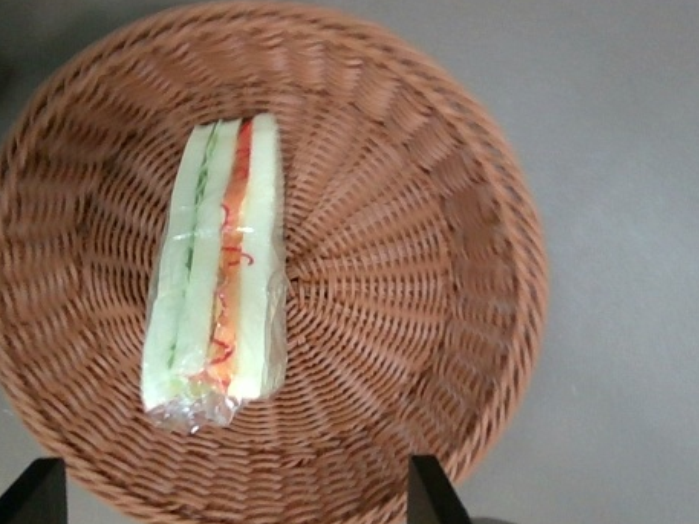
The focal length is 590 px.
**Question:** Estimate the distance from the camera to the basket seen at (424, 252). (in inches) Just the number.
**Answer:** 13

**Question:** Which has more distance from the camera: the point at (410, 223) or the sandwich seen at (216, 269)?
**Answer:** point at (410, 223)

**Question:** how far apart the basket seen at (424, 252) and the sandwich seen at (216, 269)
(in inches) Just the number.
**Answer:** 5

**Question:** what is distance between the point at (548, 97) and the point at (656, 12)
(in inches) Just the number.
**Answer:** 3

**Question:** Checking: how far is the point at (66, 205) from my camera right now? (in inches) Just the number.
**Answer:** 12

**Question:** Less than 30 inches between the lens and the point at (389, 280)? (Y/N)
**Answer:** Y

